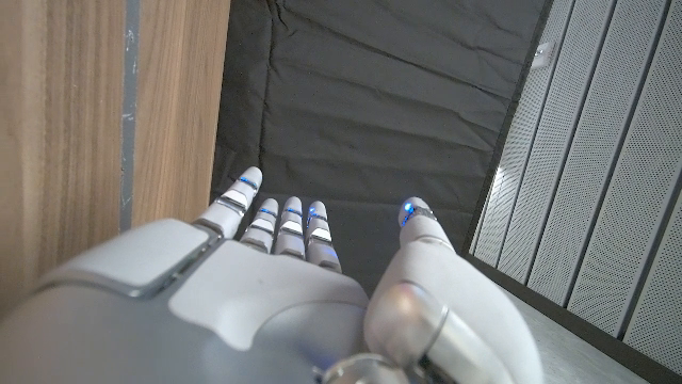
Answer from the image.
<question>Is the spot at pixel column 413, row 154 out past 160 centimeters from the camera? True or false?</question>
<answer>false</answer>
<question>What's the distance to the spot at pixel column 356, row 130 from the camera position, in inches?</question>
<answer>25.5 inches</answer>
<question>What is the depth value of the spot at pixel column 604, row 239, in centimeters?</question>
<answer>106.0 centimeters</answer>
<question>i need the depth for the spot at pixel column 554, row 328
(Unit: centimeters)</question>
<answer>113.2 centimeters</answer>
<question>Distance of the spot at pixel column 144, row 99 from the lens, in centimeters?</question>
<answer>23.3 centimeters</answer>
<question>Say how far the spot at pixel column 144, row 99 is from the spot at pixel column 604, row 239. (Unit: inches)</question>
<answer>64.6 inches</answer>
